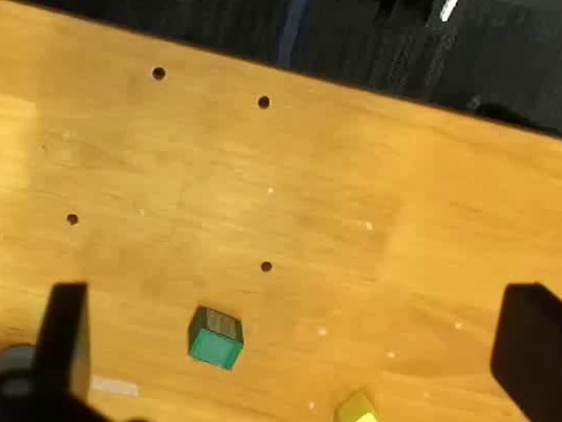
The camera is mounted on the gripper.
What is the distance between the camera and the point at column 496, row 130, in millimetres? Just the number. 597
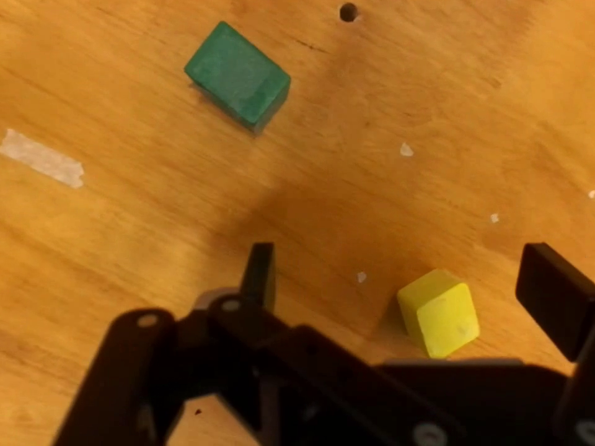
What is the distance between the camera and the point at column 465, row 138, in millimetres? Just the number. 253
